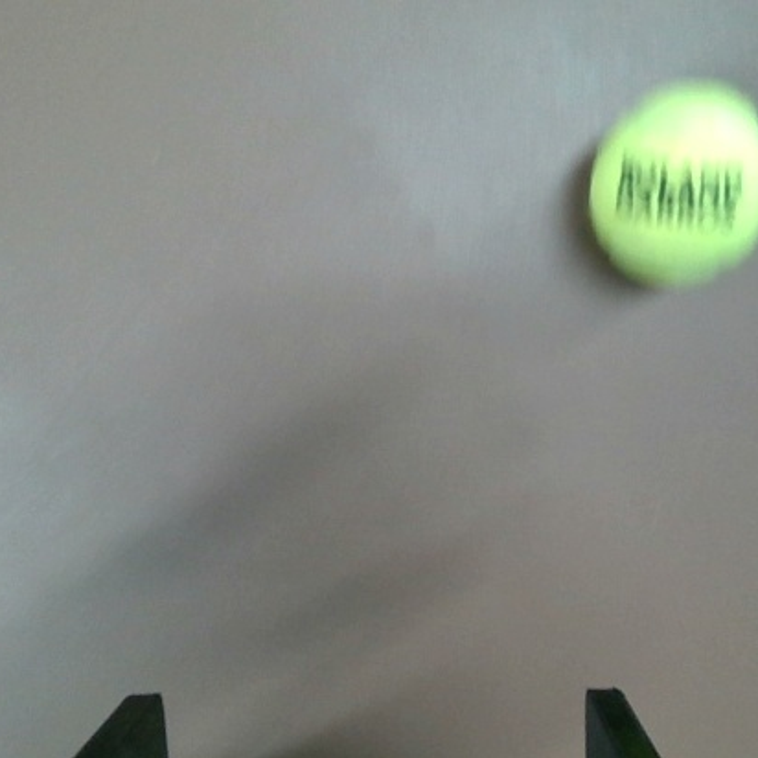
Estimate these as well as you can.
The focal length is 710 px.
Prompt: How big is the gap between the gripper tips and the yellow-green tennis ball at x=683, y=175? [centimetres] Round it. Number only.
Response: 20

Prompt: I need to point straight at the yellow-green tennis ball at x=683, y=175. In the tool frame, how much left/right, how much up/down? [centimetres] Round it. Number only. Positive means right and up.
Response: (10, 14)

